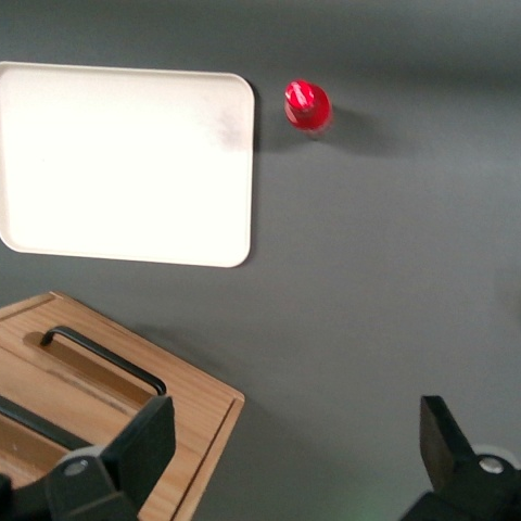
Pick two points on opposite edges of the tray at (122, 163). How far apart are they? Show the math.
True span ~ 26.8 cm
Edges: (112, 257), (122, 68)
Apparent span = sqrt((122 - 112)**2 + (257 - 68)**2) = 189 px
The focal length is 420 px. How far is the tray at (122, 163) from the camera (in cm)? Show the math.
Depth = focal length * true span / apparent span = 420 * 26.8 / 189 = 59.6 cm
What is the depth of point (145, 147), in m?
0.592
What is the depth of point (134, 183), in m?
0.603
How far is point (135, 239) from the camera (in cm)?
61.8
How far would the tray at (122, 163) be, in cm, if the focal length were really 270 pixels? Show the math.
Depth = focal length * true span / apparent span = 270 * 26.8 / 189 = 38.3 cm
